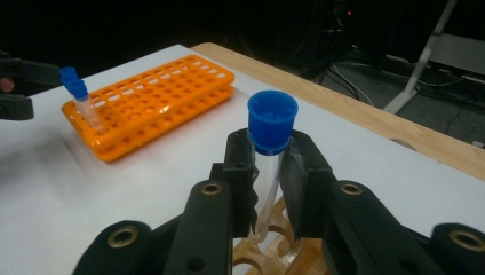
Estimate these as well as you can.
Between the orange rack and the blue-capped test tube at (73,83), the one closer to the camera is the blue-capped test tube.
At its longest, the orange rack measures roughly 23.8 centimeters.
